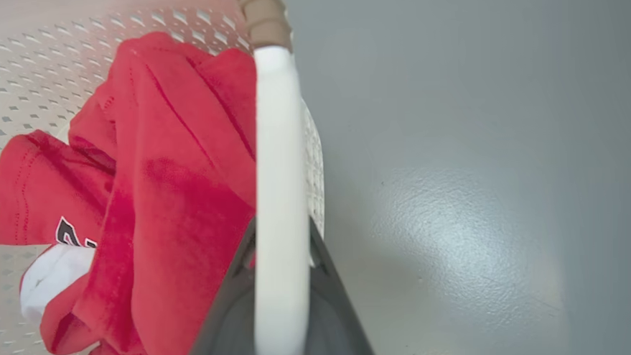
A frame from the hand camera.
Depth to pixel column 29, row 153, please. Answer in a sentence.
I'd say 15.9 cm.
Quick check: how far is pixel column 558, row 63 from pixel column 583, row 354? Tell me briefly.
Roughly 14.2 cm.
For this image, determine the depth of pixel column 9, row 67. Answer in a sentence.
I'd say 18.7 cm.
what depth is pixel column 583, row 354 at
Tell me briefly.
About 17.5 cm from the camera.
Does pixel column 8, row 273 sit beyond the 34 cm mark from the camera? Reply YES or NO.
NO
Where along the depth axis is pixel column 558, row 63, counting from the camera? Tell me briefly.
19.4 cm from the camera.
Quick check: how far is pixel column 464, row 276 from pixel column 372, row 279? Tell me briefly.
About 4.6 cm, straight-line.
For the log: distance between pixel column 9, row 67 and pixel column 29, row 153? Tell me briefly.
Somewhere around 7.2 cm.
